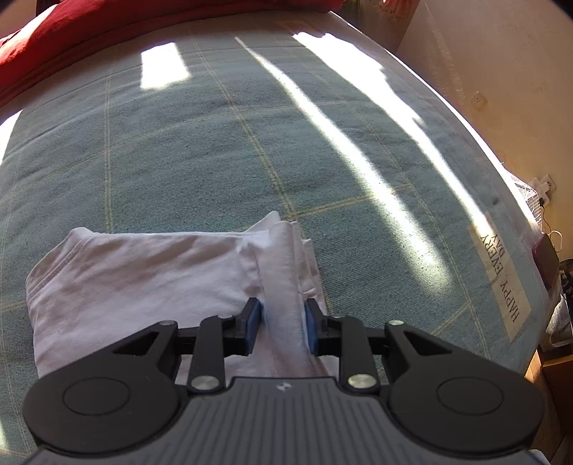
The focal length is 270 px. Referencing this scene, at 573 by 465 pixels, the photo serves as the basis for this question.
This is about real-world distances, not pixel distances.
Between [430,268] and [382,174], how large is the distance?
0.11 meters

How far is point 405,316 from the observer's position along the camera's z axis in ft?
0.68

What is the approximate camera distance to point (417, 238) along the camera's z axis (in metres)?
0.24

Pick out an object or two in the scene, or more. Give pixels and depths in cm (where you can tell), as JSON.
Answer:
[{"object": "wall", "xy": [501, 89]}, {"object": "green checked blanket", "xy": [214, 142], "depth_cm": 25.8}, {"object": "white garment", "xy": [143, 279], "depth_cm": 15.5}]

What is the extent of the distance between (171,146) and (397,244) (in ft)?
0.81

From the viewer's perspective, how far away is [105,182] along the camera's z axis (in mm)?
221

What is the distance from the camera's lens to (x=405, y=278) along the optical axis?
22.3 cm

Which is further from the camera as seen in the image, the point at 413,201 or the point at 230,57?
the point at 230,57

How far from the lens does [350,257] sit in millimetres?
225

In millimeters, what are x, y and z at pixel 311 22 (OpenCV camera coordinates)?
(69, -534, 485)

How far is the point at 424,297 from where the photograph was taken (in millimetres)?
218

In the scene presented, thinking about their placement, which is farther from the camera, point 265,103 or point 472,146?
point 472,146

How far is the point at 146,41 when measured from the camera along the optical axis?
36.7 centimetres

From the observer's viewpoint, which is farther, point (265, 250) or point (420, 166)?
point (420, 166)

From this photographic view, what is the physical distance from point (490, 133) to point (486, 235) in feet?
3.89

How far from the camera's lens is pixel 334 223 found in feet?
0.78

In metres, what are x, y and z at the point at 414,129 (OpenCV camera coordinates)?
(0.189, -0.164, 0.329)

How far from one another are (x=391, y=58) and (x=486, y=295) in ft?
1.70
